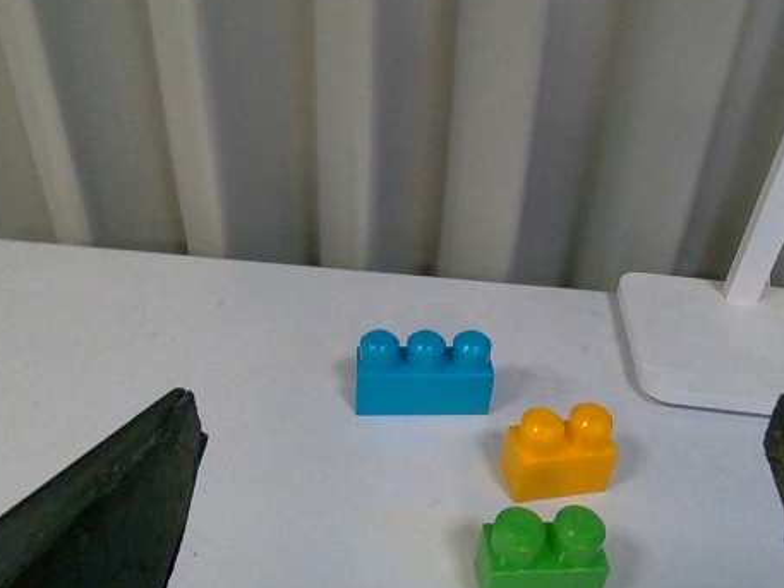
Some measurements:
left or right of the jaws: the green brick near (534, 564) Right.
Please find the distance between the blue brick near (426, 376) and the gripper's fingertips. Roughly 37.9 centimeters.
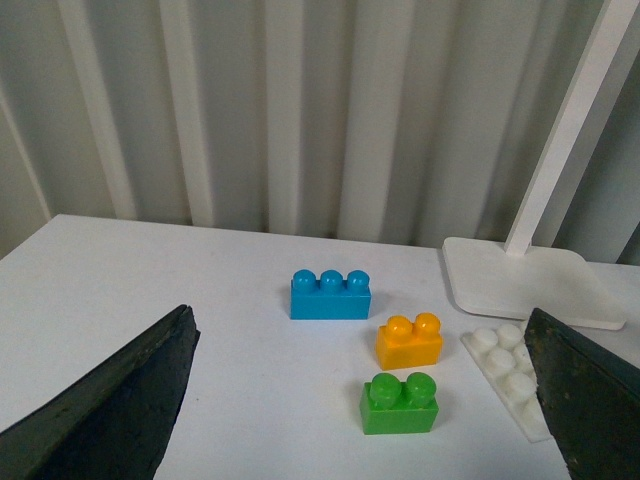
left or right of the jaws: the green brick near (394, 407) Right.
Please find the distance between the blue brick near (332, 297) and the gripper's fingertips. Roughly 38.1 centimeters.
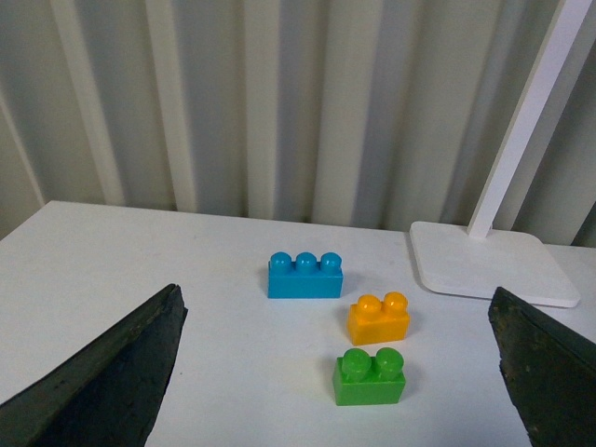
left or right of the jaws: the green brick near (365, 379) Right.
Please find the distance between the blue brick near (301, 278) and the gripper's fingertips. Roughly 38.1 centimeters.
